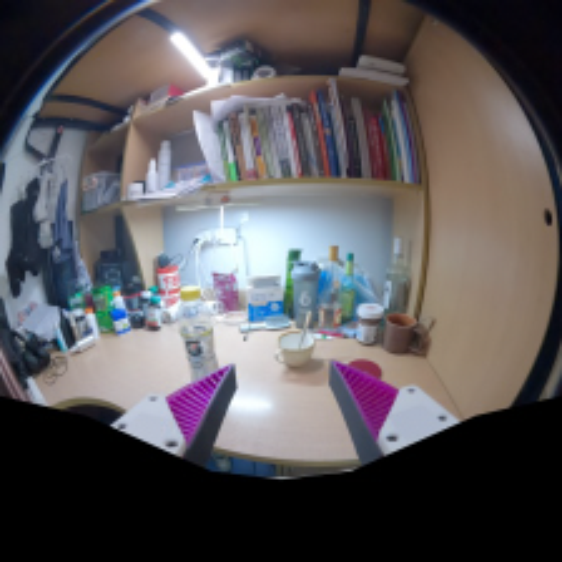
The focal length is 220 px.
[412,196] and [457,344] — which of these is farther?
[412,196]

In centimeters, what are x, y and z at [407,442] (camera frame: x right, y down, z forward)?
(4.5, 5.9, 5.1)

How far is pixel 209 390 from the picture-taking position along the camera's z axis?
0.357ft

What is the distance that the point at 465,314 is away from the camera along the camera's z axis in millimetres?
346

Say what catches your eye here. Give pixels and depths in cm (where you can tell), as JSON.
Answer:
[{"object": "jar", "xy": [372, 322], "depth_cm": 59.0}, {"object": "wooden panel", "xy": [477, 227]}, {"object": "brown pot", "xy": [402, 332], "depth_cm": 53.0}, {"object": "wooden desk", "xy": [277, 422], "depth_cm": 34.8}, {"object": "low white cup", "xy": [299, 349], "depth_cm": 48.7}, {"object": "plastic bottle", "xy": [199, 342], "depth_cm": 39.1}]

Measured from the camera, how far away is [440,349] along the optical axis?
1.428 feet

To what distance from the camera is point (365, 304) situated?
0.636m

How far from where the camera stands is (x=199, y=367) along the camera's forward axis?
1.341ft

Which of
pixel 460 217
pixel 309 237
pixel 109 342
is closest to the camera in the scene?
pixel 460 217

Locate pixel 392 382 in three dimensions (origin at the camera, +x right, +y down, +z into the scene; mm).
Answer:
(263, 245, 432)

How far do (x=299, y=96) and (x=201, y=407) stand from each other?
81.2 centimetres

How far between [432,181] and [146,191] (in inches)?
36.60

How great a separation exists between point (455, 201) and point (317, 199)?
62.5cm

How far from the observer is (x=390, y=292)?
0.637m

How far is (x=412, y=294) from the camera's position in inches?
23.65

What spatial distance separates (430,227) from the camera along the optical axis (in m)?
0.514

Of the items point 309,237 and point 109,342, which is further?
point 309,237

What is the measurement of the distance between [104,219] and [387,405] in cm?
129.8
